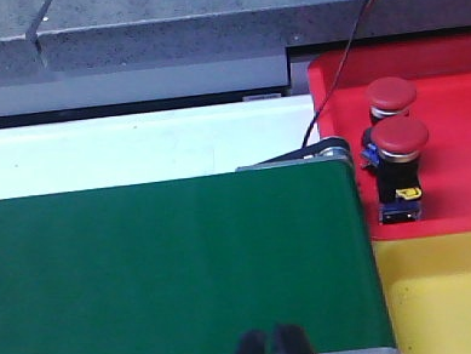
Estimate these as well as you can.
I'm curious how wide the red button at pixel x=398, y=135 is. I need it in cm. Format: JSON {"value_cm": 3.7}
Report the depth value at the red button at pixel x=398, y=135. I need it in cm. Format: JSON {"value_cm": 40.0}
